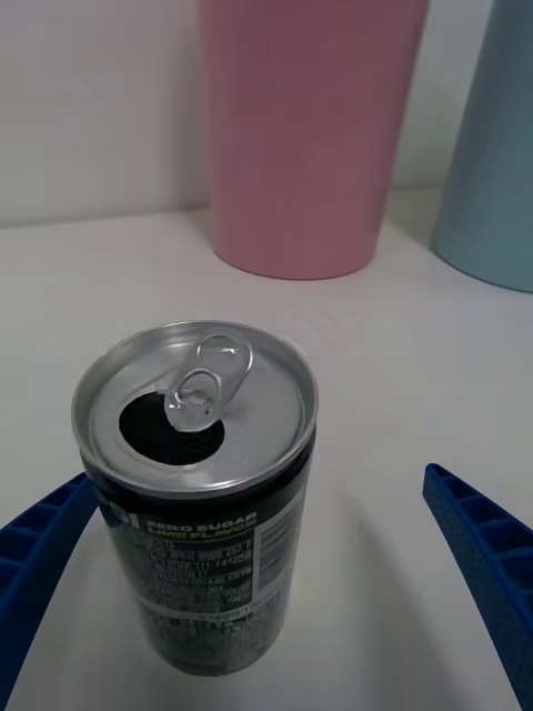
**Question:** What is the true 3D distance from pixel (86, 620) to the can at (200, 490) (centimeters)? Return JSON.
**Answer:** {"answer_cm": 11.0}

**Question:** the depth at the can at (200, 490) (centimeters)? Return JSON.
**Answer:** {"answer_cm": 7.8}

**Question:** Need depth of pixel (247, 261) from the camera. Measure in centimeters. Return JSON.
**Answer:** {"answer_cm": 35.0}

